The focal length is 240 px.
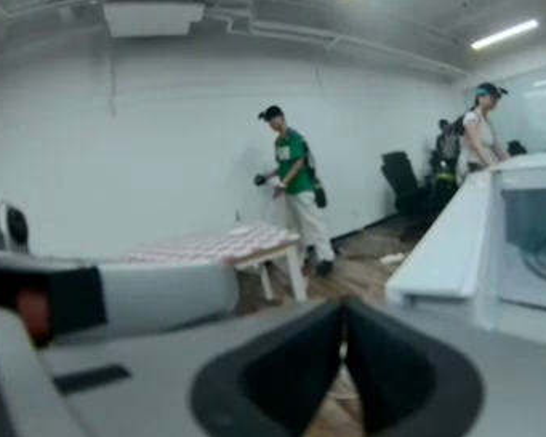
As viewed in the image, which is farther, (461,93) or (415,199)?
(461,93)

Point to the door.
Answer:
(466, 234)

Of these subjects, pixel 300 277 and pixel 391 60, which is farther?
pixel 391 60

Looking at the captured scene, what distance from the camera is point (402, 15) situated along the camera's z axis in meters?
2.273

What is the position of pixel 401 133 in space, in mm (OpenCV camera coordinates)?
(2204, -1482, 3624)

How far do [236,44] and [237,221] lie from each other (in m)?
2.256

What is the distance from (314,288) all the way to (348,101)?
275.9 cm

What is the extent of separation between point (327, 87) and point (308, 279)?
8.734ft

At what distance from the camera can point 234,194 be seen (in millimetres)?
2914

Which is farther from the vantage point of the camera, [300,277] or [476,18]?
[476,18]

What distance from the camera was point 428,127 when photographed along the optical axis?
3.862 meters

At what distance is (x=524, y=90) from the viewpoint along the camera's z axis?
259.5cm

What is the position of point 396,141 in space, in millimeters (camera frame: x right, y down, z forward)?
(2075, -1308, 3596)

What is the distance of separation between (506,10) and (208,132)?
18.519 feet

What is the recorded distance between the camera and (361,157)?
11.142 ft

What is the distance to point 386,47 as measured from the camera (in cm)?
279.2

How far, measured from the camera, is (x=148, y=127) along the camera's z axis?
2.553m

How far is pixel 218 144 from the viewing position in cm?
280.1
